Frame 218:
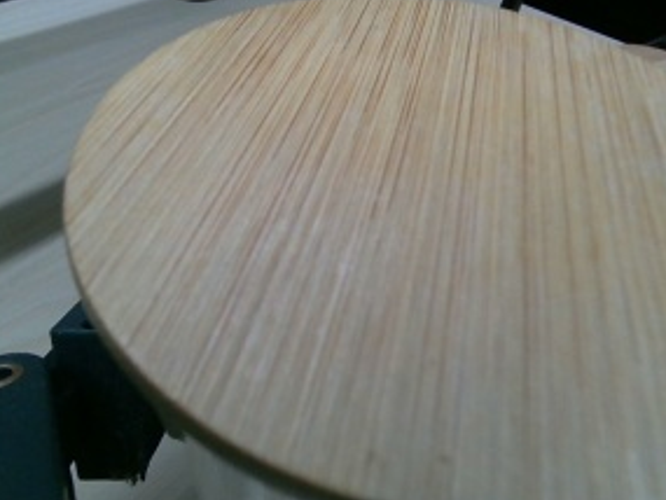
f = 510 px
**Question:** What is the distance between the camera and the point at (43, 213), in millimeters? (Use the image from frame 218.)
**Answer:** Close to 276 mm.

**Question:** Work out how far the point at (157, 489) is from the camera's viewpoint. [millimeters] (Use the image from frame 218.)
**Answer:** Roughly 190 mm.

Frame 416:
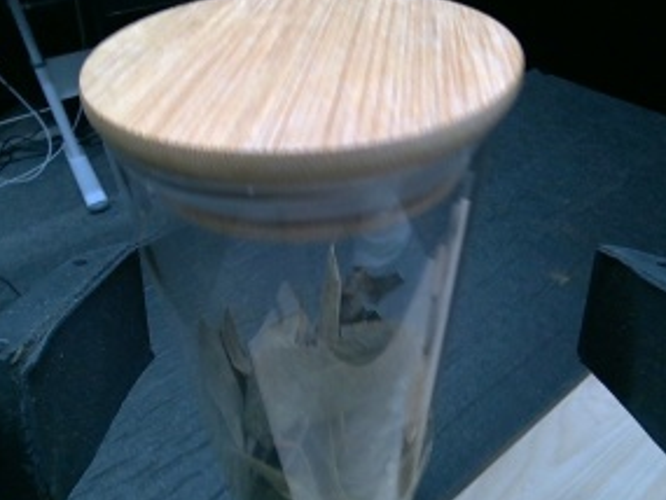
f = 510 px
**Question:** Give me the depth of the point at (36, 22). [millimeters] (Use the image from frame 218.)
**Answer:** Approximately 421 mm.

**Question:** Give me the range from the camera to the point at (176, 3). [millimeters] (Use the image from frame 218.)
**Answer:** Roughly 464 mm from the viewpoint.

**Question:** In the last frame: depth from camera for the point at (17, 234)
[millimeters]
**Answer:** 1596 mm.

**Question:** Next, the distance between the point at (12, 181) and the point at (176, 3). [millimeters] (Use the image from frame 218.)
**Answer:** Best guess: 260 mm.

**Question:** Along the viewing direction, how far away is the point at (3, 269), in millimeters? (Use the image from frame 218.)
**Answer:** Close to 249 mm.

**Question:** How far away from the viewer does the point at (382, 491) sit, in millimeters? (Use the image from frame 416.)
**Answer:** Approximately 134 mm.

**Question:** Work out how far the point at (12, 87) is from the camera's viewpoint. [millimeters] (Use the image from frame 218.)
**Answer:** It's 354 mm away.

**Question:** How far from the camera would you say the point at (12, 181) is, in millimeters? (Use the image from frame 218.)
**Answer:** Roughly 291 mm from the viewpoint.

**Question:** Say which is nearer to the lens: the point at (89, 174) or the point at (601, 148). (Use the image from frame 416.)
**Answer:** The point at (601, 148) is in front.

